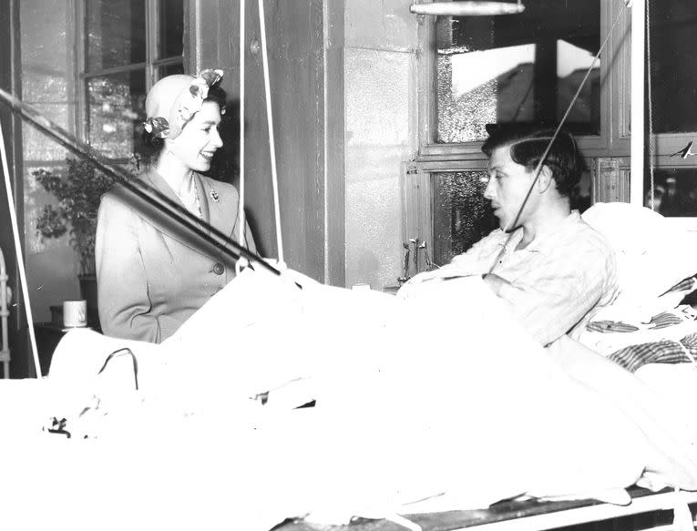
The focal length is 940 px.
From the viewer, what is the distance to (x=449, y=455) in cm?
181

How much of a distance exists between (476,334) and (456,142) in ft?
6.02

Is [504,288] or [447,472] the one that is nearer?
[447,472]

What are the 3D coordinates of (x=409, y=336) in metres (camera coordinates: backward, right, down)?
(-1.92, 0.13, 0.15)

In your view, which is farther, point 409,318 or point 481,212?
point 481,212

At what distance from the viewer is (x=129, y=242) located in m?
2.61

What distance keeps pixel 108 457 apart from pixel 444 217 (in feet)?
7.24

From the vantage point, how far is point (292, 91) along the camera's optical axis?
12.1ft

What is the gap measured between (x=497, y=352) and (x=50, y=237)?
468 cm

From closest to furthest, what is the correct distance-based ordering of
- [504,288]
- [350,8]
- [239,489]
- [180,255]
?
1. [239,489]
2. [504,288]
3. [180,255]
4. [350,8]

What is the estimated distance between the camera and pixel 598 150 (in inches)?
121

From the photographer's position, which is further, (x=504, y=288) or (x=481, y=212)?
(x=481, y=212)

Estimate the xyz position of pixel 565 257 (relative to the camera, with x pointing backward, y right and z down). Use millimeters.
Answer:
(-2259, 521, -20)

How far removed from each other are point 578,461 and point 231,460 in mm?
679

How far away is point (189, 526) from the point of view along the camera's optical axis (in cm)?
163

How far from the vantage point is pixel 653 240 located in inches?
94.2

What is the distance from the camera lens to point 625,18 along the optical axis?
2.99 m

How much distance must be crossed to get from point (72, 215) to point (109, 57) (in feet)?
3.47

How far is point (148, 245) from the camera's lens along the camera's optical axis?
2.64 m

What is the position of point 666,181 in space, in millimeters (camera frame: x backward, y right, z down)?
(-2912, 985, -260)

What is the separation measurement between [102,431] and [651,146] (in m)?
1.89

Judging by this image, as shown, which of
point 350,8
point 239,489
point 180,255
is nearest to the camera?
point 239,489

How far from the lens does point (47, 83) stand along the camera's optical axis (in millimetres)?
6203
